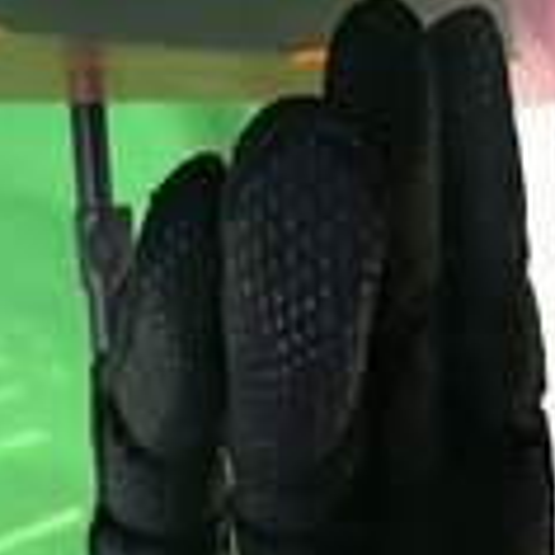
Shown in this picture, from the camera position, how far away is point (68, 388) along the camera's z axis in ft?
3.709

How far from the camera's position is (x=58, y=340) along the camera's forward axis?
3.668ft

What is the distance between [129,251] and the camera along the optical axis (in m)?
0.392

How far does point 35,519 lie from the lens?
3.607ft

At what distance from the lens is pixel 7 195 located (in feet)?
3.520

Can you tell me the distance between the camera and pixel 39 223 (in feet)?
3.608
